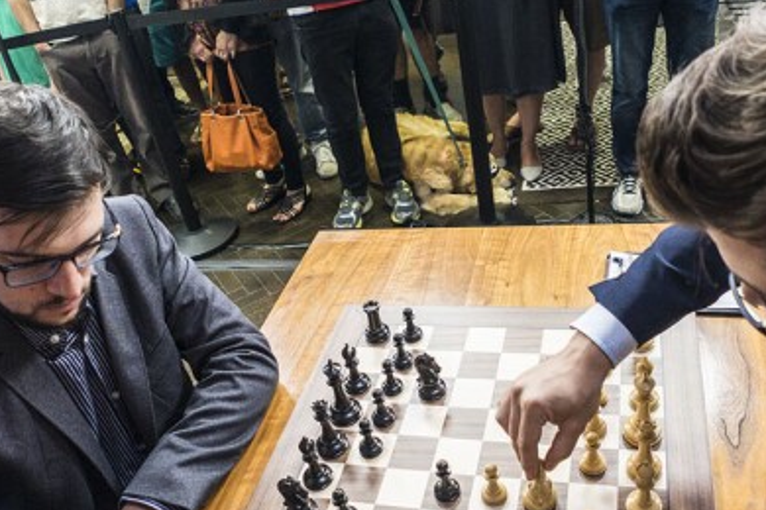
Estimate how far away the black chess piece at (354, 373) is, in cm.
151.0
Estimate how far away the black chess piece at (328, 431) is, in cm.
140.9
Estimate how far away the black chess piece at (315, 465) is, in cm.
134.5
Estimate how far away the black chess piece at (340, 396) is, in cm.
144.7
